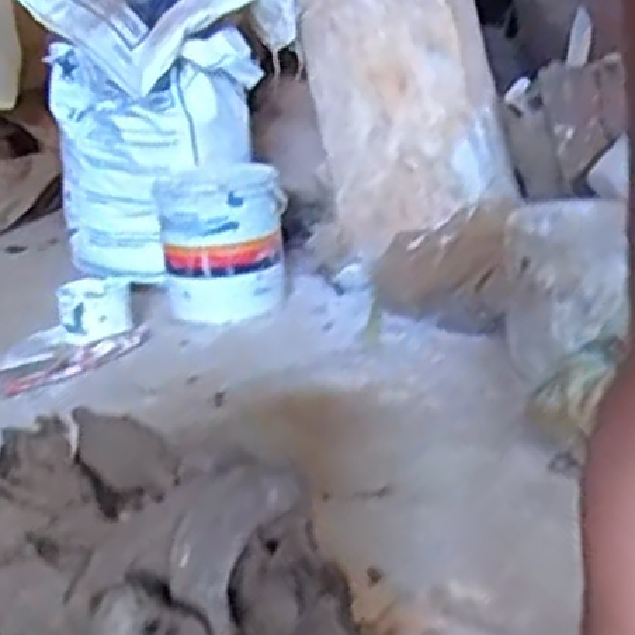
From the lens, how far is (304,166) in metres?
1.742

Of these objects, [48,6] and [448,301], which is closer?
[448,301]

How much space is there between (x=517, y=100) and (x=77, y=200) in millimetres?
676

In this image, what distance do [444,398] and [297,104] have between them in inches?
26.04

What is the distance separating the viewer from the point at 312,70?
5.464 feet

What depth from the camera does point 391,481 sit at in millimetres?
1053

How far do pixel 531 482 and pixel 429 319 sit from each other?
0.411 metres

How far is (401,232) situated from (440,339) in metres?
0.250

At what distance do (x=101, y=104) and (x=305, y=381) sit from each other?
53.8cm

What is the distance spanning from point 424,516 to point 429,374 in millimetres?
311

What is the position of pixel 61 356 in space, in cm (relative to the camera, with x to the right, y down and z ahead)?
(-32.3, 4.9, 139.8)

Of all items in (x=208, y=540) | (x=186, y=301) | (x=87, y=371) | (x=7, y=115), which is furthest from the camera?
(x=7, y=115)

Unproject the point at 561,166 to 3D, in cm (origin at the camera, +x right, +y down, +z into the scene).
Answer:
(33.1, -20.7, 155.5)

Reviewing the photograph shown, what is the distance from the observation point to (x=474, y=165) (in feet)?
5.337

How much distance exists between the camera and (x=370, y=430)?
45.98 inches

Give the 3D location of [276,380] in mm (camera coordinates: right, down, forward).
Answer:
(-50, 74, 1342)

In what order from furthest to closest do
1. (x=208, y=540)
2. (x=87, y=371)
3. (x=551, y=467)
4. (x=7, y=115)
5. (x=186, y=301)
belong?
(x=7, y=115) > (x=186, y=301) > (x=87, y=371) > (x=551, y=467) > (x=208, y=540)

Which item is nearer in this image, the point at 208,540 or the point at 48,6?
the point at 208,540

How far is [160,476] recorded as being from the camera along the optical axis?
697mm

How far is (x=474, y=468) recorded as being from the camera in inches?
42.44

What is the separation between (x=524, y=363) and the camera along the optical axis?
1231 millimetres

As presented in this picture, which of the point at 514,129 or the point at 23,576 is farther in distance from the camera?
the point at 514,129

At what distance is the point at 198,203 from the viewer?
145.3 centimetres
